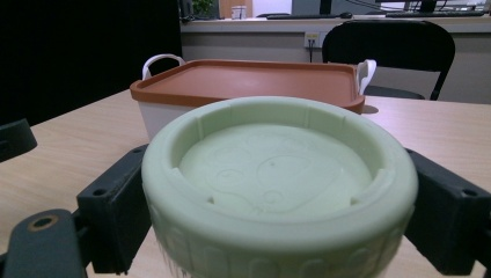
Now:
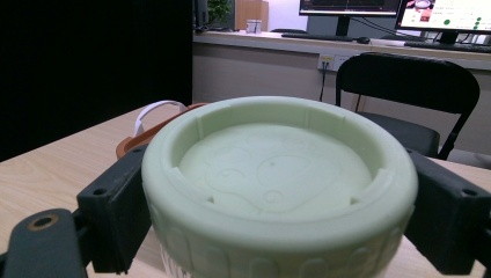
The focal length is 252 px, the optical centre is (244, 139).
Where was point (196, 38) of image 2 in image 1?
[183, 29]
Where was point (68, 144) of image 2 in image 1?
[78, 115]
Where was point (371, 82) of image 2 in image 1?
[355, 50]
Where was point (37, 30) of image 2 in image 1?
[27, 26]
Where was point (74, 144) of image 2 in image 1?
[83, 115]
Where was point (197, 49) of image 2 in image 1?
[185, 39]
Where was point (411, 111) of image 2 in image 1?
[397, 80]
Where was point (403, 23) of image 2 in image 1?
out of view
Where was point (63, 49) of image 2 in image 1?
[54, 44]
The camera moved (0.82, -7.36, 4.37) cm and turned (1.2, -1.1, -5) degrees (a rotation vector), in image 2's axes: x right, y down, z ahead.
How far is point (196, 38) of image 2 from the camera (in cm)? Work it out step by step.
Match in image 1: (183, 29)
Lens distortion: small
Without the rotation = (183, 29) rotated by (-1.2, 1.1, 5) degrees = (198, 31)
Shift in y = 31 - 38 = -7 px, too small to triangulate
Estimated depth ≈ 170.4 cm
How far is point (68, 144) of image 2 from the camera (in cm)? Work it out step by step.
Match in image 1: (78, 115)
Lens distortion: small
Without the rotation = (78, 115) rotated by (-1.2, 1.1, 5) degrees = (88, 107)
Shift in y = 107 - 144 = -37 px
Pixels from centre = 107 - 139 = -32 px
Depth = (focal length × move down - pixels from centre × move ahead) / shift = (252 × (-7.36) - (-32) × 4.37) / (-37) = (-1854.72 - (-139.84)) / (-37) = -1714.88 / (-37) = 46.3 cm
